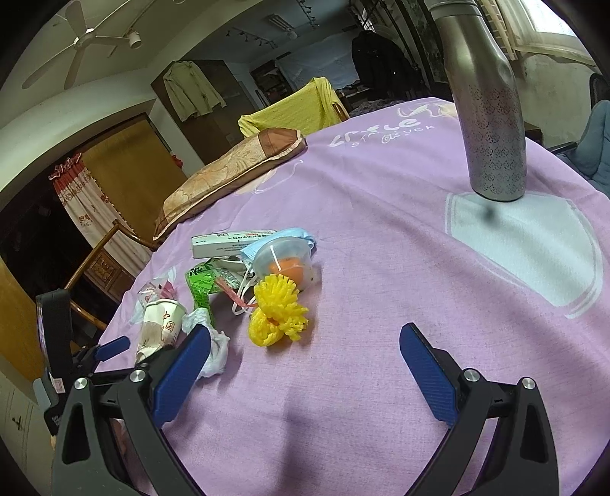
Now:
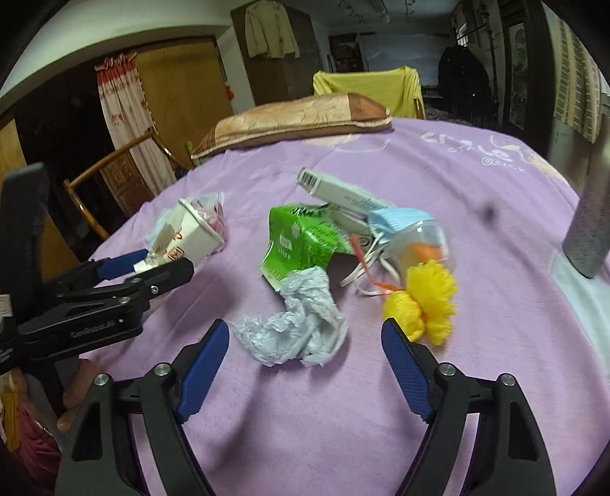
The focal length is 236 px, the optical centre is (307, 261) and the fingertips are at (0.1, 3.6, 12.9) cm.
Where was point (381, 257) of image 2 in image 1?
[254, 283]
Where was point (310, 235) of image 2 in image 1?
[195, 287]
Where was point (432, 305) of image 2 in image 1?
[269, 311]
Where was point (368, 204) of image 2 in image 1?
[239, 245]
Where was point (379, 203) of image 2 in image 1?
[250, 240]
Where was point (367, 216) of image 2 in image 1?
[239, 256]
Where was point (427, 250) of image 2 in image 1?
[279, 264]
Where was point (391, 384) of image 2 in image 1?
[267, 379]
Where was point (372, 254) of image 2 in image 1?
[245, 283]
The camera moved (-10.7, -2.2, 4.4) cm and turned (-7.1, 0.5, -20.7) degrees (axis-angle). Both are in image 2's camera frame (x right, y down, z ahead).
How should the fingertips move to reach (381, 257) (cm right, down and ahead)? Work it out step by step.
Same point in image 1: (254, 283)
Lens distortion: small
With the camera's turn undone = (254, 283) rotated by (7.1, -0.5, 20.7) degrees = (253, 234)
Parallax in x = 253 - 381 = -128 px
Pixels from centre = 253 - 307 = -54 px
Depth = (focal length · move right - pixels from centre · move ahead) / parallax = (236 · (-10.7) - (-54) · 4.4) / (-128) = (-2525.2 - (-237.6)) / (-128) = -2287.6 / (-128) = 17.9 cm
Right of the camera ≈ 5.8 cm
Down from the camera ≈ -0.3 cm
Offset = (right, down, depth) - fingertips = (5.8, -0.3, 17.9) - (0.1, 3.6, 12.9) = (5.7, -3.9, 5.0) cm
Between the fingers? no
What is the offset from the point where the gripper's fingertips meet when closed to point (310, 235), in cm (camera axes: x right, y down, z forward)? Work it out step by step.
Same point in image 1: (195, 287)
Lens distortion: too large to triangulate
Depth by eye ≈ 15.9 cm
Right of the camera = (x - centre x) · depth / focal length = (310 - 307) · 15.9 / 236 = 0.2 cm
Down from the camera = (y - centre y) · depth / focal length = (235 - 261) · 15.9 / 236 = -1.8 cm
Offset = (right, down, depth) - fingertips = (0.2, -1.8, 15.9) - (0.1, 3.6, 12.9) = (0.1, -5.4, 3.0) cm
Between the fingers? no
